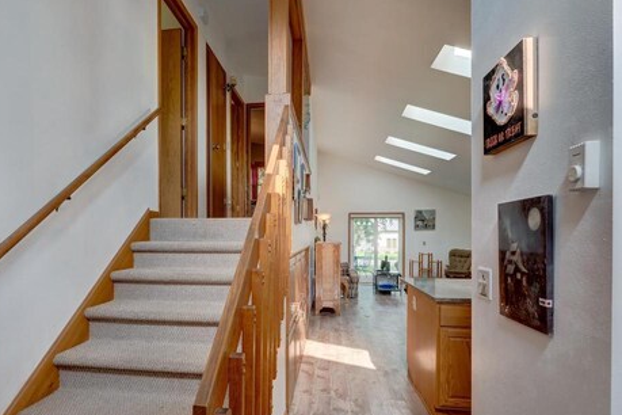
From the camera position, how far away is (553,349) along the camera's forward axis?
3.64ft

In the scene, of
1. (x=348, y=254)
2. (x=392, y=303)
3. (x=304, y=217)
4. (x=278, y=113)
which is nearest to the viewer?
(x=278, y=113)

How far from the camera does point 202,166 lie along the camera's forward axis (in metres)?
4.07

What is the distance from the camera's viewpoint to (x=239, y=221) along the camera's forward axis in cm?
274

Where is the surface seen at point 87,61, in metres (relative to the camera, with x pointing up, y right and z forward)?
(0.84, -1.30, 2.11)

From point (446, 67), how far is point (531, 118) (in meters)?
3.77

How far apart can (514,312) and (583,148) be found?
0.58 m

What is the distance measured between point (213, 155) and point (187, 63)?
1064 mm

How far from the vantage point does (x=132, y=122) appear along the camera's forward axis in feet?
8.59

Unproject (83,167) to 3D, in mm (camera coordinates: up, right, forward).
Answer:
(226, -1299, 2022)

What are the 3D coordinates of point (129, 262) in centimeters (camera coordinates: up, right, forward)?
(-37, -124, 241)

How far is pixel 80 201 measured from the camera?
1.97 metres

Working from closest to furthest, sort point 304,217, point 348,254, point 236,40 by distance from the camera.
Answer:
1. point 304,217
2. point 236,40
3. point 348,254

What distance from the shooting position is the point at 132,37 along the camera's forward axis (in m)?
2.65

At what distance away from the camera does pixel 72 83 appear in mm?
1972

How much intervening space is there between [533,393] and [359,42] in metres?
4.28

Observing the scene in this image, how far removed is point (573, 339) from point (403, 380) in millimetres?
2802

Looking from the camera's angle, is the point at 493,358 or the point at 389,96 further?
the point at 389,96

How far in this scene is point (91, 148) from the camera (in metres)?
2.11

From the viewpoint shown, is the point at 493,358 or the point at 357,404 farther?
the point at 357,404

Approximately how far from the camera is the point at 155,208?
2.91 metres

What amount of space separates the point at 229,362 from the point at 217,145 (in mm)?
3927
